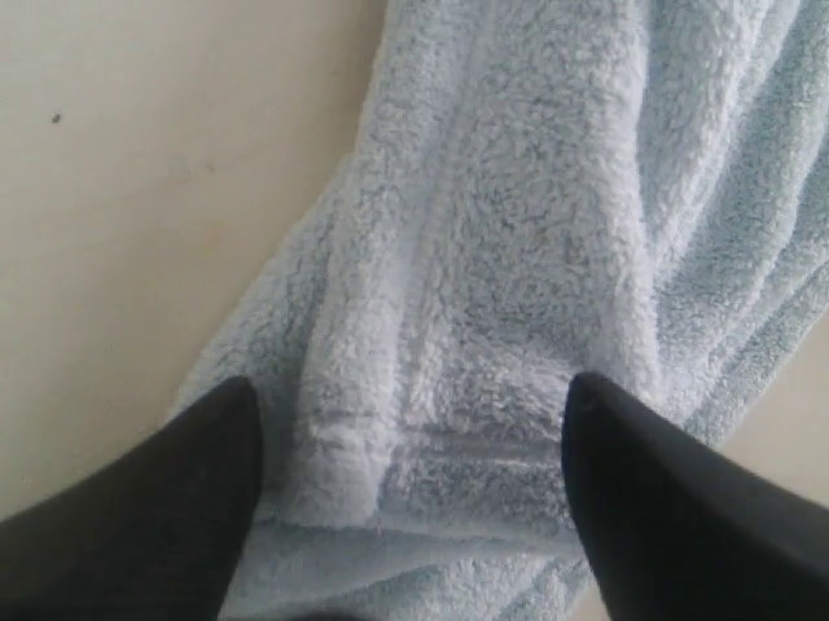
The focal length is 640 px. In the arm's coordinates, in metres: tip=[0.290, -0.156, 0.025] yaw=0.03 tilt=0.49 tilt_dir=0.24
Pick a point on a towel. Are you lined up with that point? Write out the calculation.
Towel: pixel (583, 184)
Spot straight below the gripper: (390, 421)
Error right in the picture ≈ 0.041 m
Error up in the picture ≈ 0.047 m
Picture right, in the arm's axes = (cos(yaw), sin(yaw)) = (cos(0.03), sin(0.03)) = (1.000, 0.030)
Picture up, in the arm's axes = (-sin(yaw), cos(yaw)) = (-0.030, 1.000)
Move = error right × picture right + error up × picture up = 0.041 × (1.000, 0.030) + 0.047 × (-0.030, 1.000) = (0.040, 0.048) m
Target = tip + move = (0.290, -0.156) + (0.040, 0.048) = (0.330, -0.108) m
Length of the move = √(0.040² + 0.048²) = 0.062 m
Lined up (within 0.02 m)? 0.062 ≥ 0.02, so no
